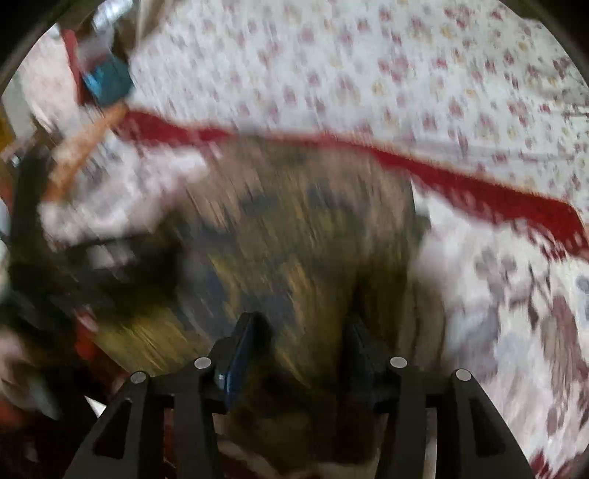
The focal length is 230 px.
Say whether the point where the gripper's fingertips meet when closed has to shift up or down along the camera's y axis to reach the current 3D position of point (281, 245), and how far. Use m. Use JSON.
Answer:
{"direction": "up", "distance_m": 0.046}

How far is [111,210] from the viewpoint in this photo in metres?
0.258

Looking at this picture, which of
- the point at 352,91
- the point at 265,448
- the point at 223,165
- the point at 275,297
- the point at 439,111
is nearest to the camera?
the point at 265,448

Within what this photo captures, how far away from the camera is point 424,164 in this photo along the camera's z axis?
29.6 cm

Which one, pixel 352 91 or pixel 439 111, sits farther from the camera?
pixel 352 91

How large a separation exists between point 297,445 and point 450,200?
310 mm

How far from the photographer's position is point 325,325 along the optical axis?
11.1cm

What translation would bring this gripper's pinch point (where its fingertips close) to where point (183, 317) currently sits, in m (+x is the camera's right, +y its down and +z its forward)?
(-0.074, 0.001, 0.003)

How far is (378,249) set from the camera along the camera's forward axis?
14.0 cm

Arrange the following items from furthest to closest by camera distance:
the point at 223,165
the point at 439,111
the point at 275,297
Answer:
1. the point at 439,111
2. the point at 223,165
3. the point at 275,297

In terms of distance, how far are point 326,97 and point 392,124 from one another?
0.405 ft

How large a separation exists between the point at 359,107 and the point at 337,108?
0.126 feet

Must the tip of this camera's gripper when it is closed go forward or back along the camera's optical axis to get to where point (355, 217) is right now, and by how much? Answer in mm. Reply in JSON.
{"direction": "forward", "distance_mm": 24}

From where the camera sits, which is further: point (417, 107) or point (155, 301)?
point (417, 107)

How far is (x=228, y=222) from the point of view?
163 mm

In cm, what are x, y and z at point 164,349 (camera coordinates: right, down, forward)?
(-8.4, 5.7, 12.0)

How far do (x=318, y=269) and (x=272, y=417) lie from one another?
0.277 feet

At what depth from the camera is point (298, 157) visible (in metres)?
0.194

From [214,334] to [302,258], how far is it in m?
0.071

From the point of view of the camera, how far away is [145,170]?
1.052 ft

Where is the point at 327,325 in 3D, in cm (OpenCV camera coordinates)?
(1.6, 3.3, 11.1)

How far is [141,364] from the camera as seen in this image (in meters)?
0.115

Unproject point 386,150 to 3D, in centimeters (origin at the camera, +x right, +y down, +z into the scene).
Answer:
(14.7, -17.7, 31.6)

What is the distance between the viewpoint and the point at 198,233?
16.1 centimetres

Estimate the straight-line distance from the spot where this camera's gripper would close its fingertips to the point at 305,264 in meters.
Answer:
0.035
